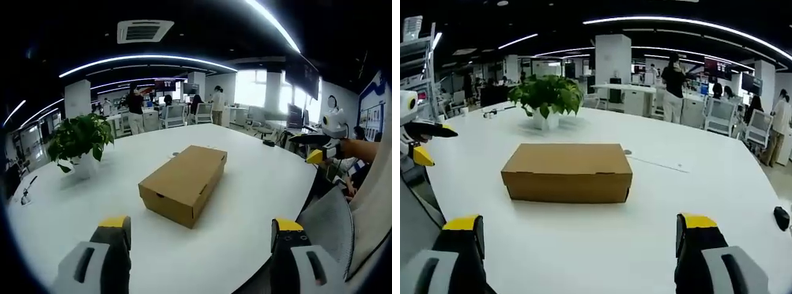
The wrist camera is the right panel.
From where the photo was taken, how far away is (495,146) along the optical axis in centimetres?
65.0

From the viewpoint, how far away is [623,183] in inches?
14.27

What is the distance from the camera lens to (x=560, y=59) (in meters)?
5.570

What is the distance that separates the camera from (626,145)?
27.28 inches

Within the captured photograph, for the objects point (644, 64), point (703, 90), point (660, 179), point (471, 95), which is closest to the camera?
point (660, 179)

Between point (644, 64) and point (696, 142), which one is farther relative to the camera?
point (644, 64)

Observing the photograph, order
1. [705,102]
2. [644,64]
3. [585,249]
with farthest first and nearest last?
[644,64] → [705,102] → [585,249]

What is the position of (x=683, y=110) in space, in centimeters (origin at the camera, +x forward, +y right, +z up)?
(258.3, 153.9, 62.6)

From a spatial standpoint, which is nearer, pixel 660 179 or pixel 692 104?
pixel 660 179

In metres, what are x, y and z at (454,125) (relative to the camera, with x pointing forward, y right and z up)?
(0.955, -1.098, 0.163)

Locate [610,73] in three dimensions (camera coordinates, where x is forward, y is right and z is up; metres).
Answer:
(5.478, 0.558, 2.567)

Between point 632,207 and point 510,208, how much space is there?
295 mm

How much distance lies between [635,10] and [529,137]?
410.4cm

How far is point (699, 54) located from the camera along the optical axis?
15.211ft

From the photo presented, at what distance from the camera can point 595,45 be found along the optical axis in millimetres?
5225

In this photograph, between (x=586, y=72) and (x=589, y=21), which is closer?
(x=589, y=21)

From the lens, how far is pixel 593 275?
0.725 ft

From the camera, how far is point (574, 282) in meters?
0.206

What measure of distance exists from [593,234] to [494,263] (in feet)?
0.673

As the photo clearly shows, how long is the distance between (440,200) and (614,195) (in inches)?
19.64

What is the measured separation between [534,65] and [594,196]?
646.3 cm

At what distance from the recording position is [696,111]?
2500 mm

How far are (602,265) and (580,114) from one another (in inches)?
39.68
